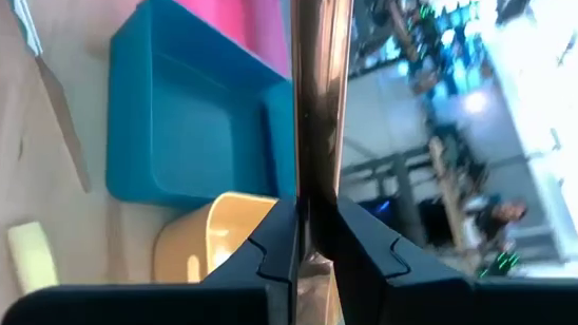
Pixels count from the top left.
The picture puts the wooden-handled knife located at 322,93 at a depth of 86 mm.
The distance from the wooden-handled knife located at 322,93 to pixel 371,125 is 3643 mm.
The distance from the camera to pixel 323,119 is 88 mm.
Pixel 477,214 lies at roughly 2761 mm from the camera.
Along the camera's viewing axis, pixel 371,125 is 3606 mm out.
